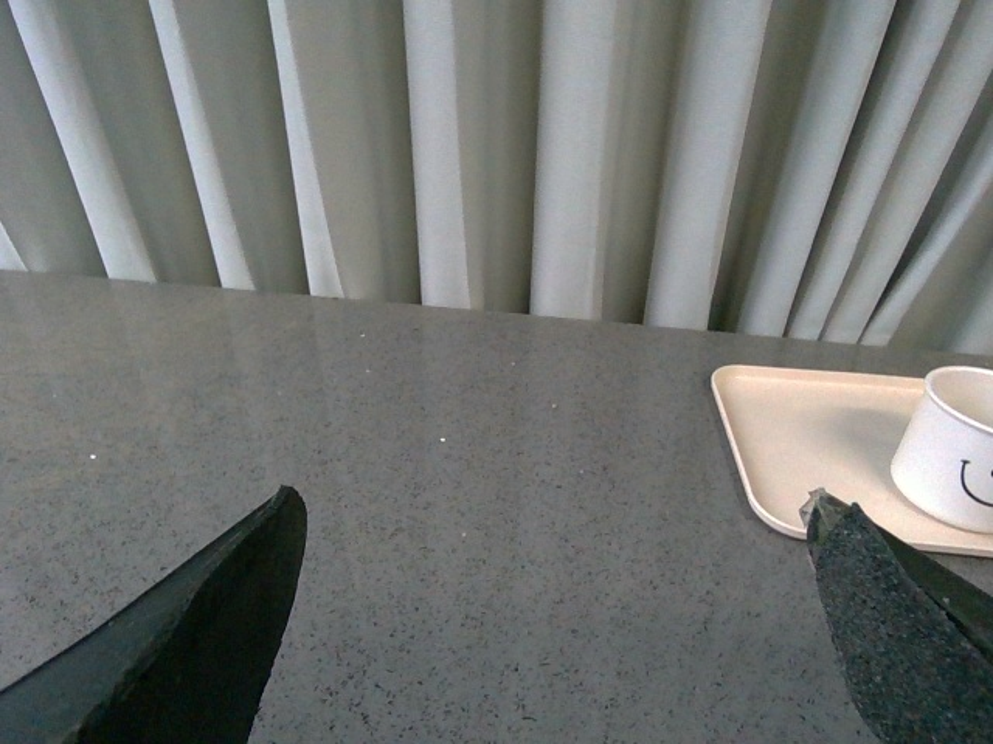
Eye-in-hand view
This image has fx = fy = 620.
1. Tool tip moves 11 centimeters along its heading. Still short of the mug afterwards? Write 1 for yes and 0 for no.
1
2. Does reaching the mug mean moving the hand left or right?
right
